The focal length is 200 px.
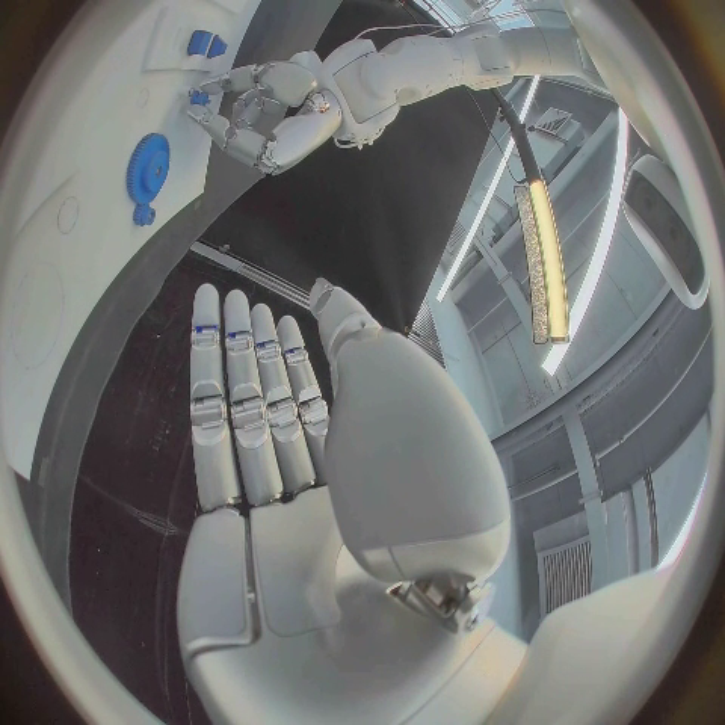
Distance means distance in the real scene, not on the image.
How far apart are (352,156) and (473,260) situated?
2.792 m

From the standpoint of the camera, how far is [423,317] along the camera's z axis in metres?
1.804

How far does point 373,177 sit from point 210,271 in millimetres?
786

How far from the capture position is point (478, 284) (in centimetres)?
256.7

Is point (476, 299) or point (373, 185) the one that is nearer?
point (373, 185)

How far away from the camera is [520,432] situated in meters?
1.525

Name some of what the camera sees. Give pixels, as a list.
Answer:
- gear (150,159)

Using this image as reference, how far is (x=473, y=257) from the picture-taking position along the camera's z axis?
2.679 metres

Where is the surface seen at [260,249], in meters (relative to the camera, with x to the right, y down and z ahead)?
(-0.444, -0.424, 0.841)

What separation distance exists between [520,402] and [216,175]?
108.30 inches

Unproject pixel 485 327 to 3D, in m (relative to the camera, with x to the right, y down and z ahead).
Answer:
(1.768, -0.388, 2.422)

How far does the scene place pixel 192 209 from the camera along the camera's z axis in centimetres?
23.4

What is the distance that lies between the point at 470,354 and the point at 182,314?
272.2 cm

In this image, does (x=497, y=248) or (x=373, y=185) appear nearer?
(x=373, y=185)

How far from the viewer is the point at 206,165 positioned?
0.210 meters

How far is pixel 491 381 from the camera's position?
2.249 m

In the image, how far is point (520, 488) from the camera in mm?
1495

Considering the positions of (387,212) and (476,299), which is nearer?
(387,212)
